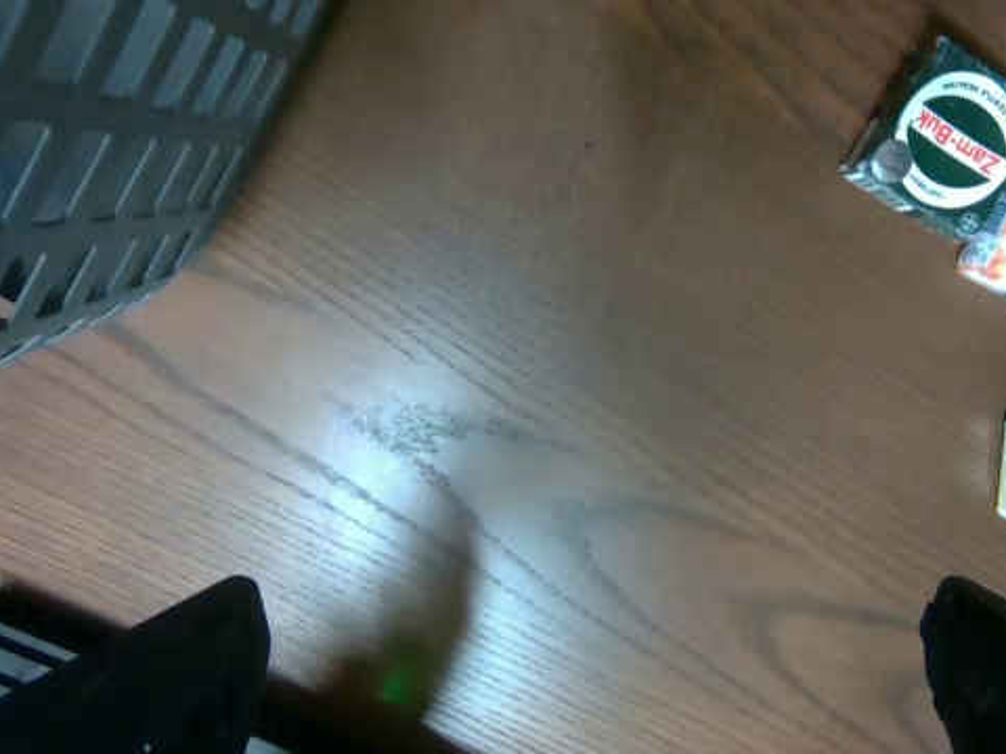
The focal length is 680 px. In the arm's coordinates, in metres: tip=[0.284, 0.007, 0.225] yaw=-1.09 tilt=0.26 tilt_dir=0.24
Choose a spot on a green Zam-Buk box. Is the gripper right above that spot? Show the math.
Green Zam-Buk box: at (946, 147)
Spot straight below the gripper: (557, 349)
Gap right in the image ≈ 0.165 m
Gap up in the image ≈ 0.092 m
Image right, in the arm's axes = (cos(yaw), sin(yaw)) = (cos(-1.09), sin(-1.09)) = (0.462, -0.887)
Image up, in the arm's axes = (-sin(yaw), cos(yaw)) = (0.887, 0.462)
Move = gap right · image right + gap up · image up = 0.165 · (0.462, -0.887) + 0.092 · (0.887, 0.462) = (0.158, -0.104) m
New position = tip + move = (0.284, 0.007) + (0.158, -0.104) = (0.442, -0.097) m
Length of the move = √(0.158² + (-0.104)²) = 0.189 m
Lined up (within 0.02 m)? 0.189 ≥ 0.02, so no
